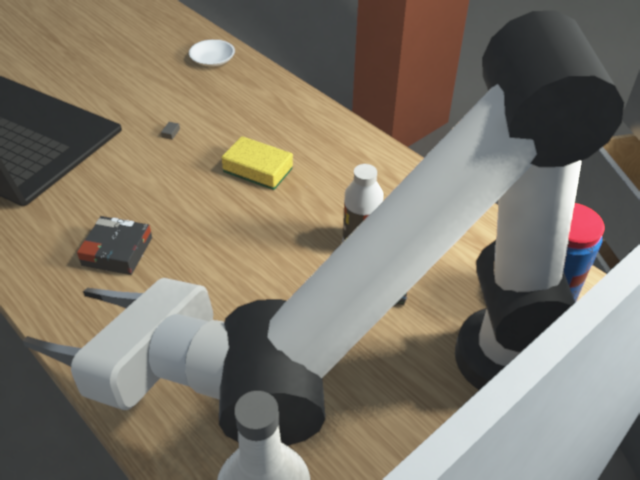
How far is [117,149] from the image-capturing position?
117.3 centimetres

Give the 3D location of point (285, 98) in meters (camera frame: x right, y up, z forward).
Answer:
(-0.061, 0.251, 1.278)

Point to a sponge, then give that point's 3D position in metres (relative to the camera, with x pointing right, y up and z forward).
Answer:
(257, 163), at (-0.096, 0.117, 1.103)

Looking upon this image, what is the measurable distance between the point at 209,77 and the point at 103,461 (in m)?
0.90

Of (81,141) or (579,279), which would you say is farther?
(81,141)

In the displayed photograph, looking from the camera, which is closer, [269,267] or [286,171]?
[269,267]

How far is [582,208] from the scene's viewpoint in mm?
889

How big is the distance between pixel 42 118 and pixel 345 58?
1.78 metres

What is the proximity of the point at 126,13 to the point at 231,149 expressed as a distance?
54.5 cm

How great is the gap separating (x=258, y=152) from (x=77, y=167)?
289 millimetres

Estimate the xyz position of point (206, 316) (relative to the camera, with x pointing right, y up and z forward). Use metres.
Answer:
(-0.119, -0.080, 0.753)

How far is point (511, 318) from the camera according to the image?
75.3 centimetres

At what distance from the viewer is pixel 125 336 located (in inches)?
26.88

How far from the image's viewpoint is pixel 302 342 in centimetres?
60.9

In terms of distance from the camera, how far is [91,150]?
3.790ft

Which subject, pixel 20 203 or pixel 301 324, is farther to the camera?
pixel 20 203

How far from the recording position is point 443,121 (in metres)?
2.50

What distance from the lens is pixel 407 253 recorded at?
59.7 centimetres

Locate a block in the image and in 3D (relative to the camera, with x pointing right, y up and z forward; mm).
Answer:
(170, 130), at (-246, 180, 1189)
